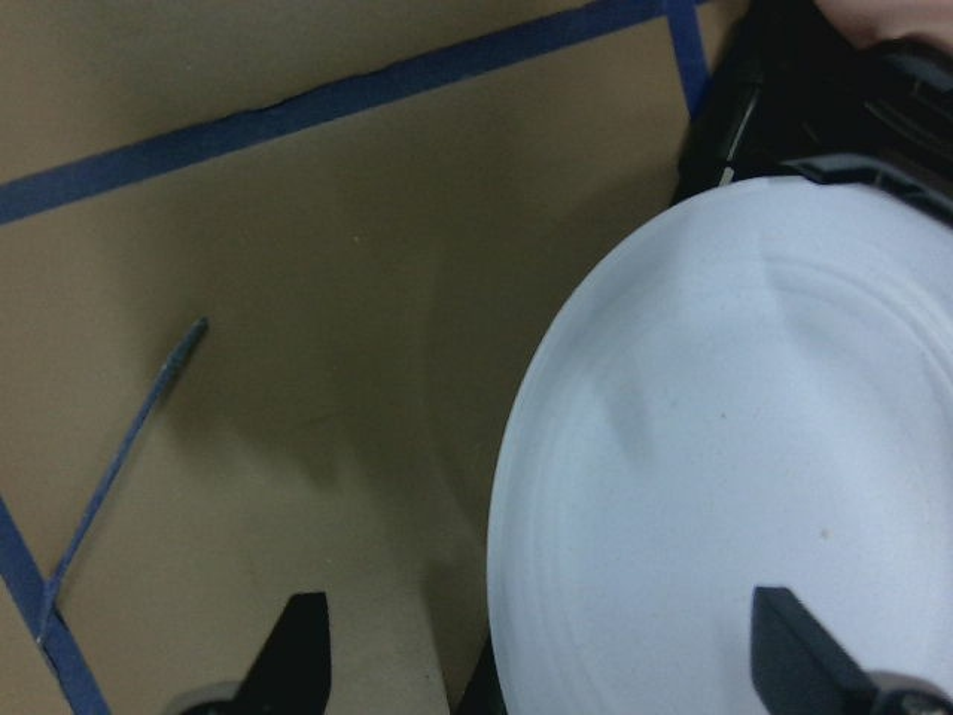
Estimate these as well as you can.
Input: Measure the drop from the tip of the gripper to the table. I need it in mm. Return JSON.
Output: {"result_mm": 62}
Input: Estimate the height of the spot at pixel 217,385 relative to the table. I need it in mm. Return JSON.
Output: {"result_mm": 0}
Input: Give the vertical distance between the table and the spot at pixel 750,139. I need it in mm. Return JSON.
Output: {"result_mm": 24}
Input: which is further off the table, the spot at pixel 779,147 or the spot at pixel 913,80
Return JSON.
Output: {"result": "spot at pixel 913,80"}
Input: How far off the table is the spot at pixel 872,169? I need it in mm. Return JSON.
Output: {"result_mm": 53}
